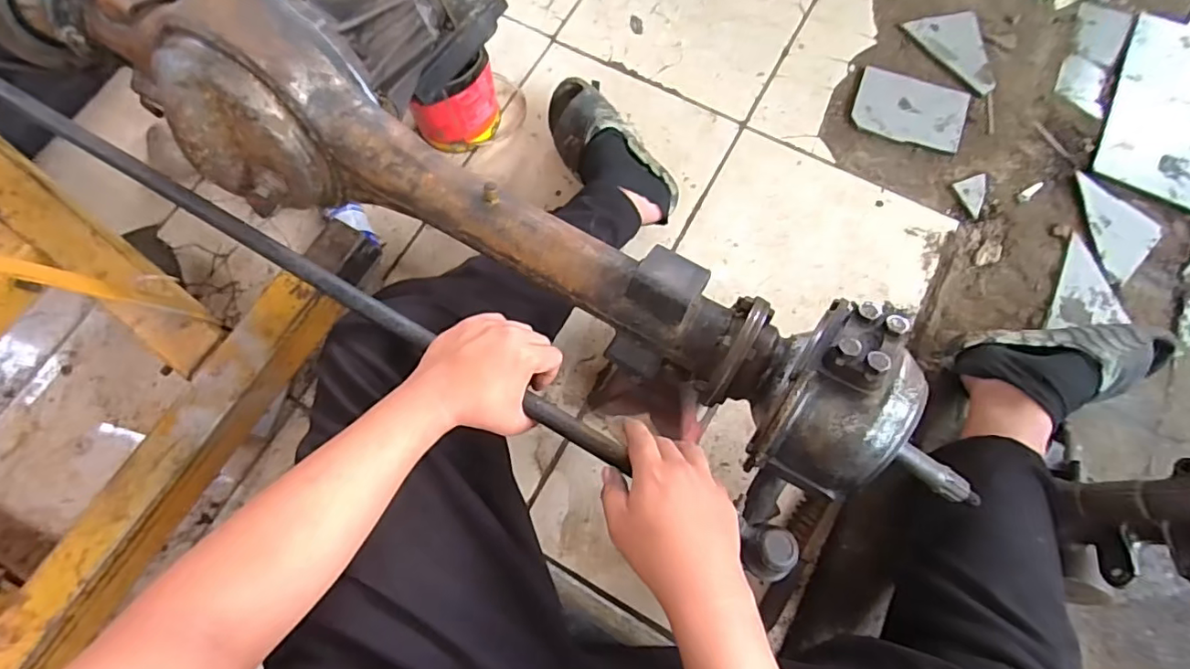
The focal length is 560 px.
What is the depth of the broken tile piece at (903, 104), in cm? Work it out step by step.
Edge pixels: (855, 95), (964, 126)
True span ≈ 20.0 cm
Span in pixels = √((964 - 855)² + (126 - 95)²) = 113 px
Depth = focal length · true span / span in pixels = 560 · 20.0 / 113 = 99.1 cm
